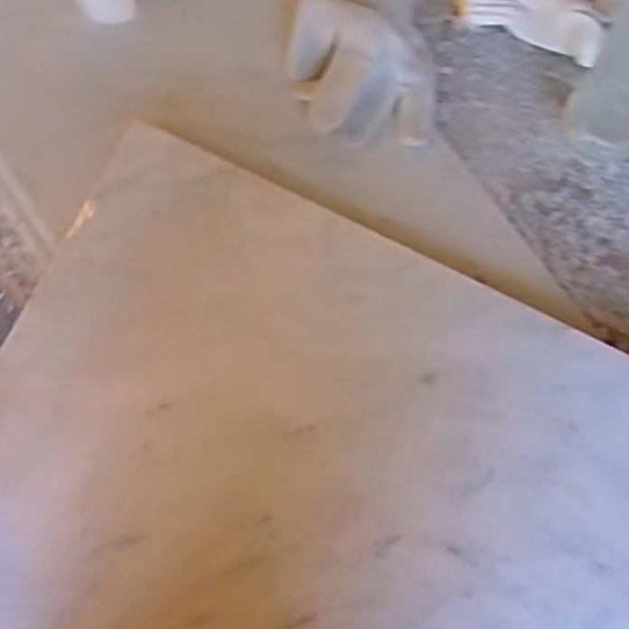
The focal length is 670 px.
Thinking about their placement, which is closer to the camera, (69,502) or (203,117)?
(69,502)

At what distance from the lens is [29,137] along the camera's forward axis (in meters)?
0.561

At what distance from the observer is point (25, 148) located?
1.840ft

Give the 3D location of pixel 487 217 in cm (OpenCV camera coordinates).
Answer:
(13.4, -7.5, 51.8)

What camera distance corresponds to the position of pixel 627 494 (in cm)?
44.1

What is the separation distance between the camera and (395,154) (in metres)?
0.526

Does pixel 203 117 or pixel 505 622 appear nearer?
pixel 505 622

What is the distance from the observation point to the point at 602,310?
0.507 m

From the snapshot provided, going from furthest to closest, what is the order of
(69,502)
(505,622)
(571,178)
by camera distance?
1. (571,178)
2. (69,502)
3. (505,622)

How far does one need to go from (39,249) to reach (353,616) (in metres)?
0.360

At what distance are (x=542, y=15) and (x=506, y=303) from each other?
0.243m

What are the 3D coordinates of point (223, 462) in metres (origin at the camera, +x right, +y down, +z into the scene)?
(-0.065, 0.105, 0.478)

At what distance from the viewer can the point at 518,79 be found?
556 mm

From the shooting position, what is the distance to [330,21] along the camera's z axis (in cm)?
53.0

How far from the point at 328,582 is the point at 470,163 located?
332 mm

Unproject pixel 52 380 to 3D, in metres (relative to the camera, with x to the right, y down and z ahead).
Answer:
(-0.194, 0.049, 0.501)

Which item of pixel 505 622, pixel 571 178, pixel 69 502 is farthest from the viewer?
pixel 571 178

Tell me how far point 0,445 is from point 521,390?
0.376m

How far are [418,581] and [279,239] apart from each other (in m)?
0.260

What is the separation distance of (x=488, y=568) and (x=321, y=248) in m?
0.250

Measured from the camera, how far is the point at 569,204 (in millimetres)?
528

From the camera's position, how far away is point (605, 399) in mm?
451

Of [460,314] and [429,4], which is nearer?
[460,314]
